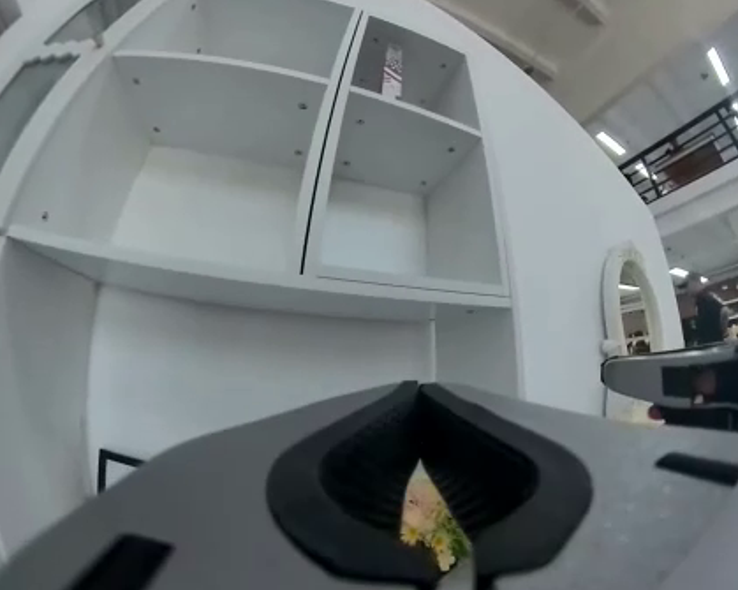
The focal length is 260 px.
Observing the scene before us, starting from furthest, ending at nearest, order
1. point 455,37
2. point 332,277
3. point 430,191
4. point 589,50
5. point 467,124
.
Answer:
1. point 589,50
2. point 455,37
3. point 430,191
4. point 467,124
5. point 332,277

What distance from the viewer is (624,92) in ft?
8.18

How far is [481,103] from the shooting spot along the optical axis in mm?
427

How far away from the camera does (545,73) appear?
366.2cm

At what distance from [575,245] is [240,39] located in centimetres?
125.7

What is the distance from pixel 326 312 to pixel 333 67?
42.2 centimetres

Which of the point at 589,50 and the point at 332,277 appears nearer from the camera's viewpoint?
the point at 332,277

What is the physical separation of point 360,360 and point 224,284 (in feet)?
1.02

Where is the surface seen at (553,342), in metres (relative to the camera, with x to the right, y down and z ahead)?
(0.532, 0.156, 0.666)

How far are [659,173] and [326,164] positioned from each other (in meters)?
4.97

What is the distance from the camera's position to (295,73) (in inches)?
13.01

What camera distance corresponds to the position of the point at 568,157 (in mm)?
945

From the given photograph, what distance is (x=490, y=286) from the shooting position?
1.138 ft

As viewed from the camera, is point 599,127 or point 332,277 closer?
point 332,277

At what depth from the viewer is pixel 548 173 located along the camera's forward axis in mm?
846

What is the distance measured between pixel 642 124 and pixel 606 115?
1.00 meters

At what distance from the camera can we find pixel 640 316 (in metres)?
0.90

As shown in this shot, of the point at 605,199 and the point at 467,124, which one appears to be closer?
the point at 467,124

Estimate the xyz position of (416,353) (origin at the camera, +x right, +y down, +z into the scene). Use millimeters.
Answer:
(99, 127, 566)

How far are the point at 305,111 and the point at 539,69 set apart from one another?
21.320 ft

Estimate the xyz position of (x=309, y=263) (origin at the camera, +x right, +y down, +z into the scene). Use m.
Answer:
(-0.066, -0.034, 0.292)

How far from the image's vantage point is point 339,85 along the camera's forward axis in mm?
350

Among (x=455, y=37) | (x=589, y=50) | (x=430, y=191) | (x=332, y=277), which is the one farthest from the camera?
(x=589, y=50)
